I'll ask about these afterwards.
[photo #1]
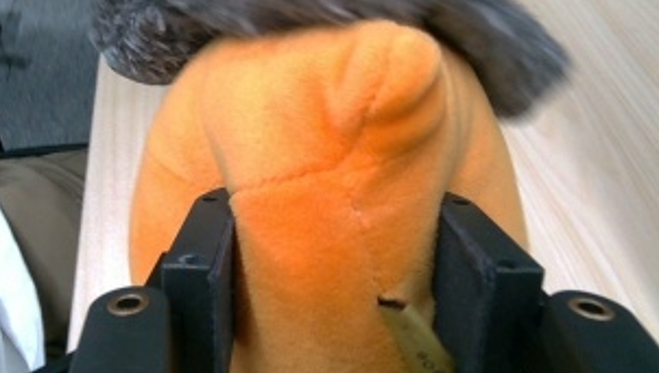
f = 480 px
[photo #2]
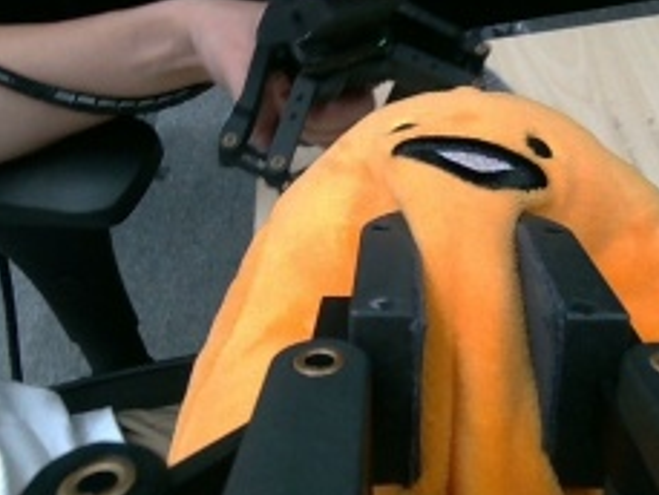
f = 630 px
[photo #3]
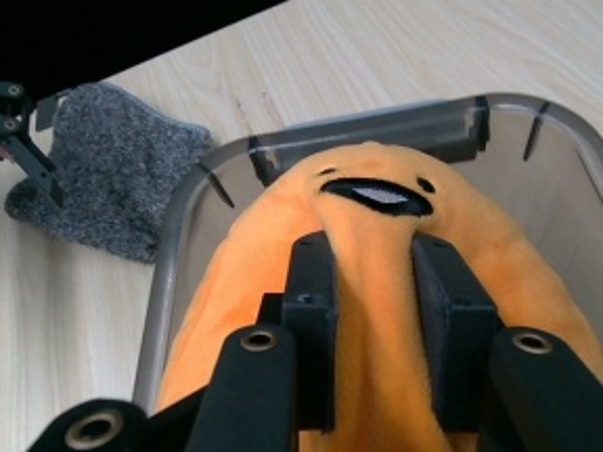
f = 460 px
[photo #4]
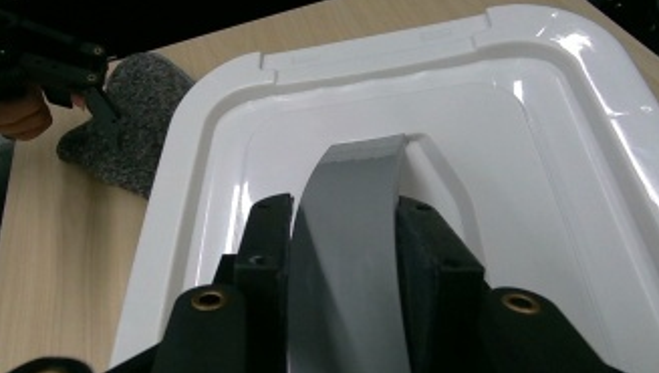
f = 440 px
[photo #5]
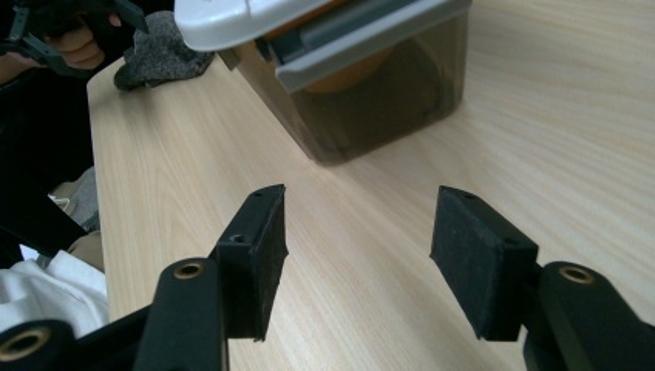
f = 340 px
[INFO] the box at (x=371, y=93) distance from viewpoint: 200 millimetres.
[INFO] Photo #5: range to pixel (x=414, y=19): 140 millimetres.
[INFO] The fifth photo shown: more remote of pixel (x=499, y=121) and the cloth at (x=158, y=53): The cloth at (x=158, y=53).
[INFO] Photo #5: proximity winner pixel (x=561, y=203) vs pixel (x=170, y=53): Pixel (x=561, y=203).
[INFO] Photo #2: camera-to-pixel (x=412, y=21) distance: 305 millimetres.
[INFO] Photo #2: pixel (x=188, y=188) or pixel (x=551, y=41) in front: Pixel (x=551, y=41).
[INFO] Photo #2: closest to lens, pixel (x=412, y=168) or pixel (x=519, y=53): Pixel (x=412, y=168).
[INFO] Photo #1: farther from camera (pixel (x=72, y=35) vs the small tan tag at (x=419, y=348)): Pixel (x=72, y=35).
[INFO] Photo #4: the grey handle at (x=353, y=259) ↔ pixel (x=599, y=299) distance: 61 millimetres.
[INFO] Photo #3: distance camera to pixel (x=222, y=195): 198 millimetres.
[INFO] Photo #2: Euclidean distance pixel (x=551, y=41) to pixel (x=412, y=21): 237 millimetres.
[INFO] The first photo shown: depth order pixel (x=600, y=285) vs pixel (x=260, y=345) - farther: Pixel (x=600, y=285).
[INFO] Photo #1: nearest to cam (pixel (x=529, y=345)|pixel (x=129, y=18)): Pixel (x=529, y=345).
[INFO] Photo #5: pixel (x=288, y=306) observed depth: 201 millimetres.
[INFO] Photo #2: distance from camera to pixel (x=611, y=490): 70 millimetres.
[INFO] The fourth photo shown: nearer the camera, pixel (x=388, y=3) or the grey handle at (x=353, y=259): The grey handle at (x=353, y=259).
